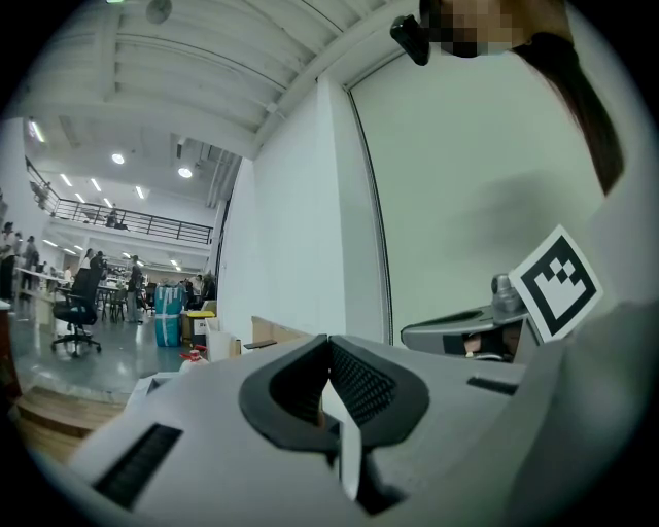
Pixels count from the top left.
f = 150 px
Prompt: Find the depth of the spot at (339, 155). Use millimeters.
Response: Looking through the camera, the spot at (339, 155) is about 488 mm away.

Prompt: Find the depth of the spot at (229, 159). Use millimeters.
Response: Looking through the camera, the spot at (229, 159) is about 4189 mm away.

Prompt: Find the depth of the spot at (283, 292). Use millimeters.
Response: Looking through the camera, the spot at (283, 292) is about 618 mm away.

Prompt: Find the depth of the spot at (261, 166). Use millimeters.
Response: Looking through the camera, the spot at (261, 166) is about 1339 mm away.

Prompt: Find the depth of the spot at (249, 324). Use millimeters.
Response: Looking through the camera, the spot at (249, 324) is about 903 mm away.

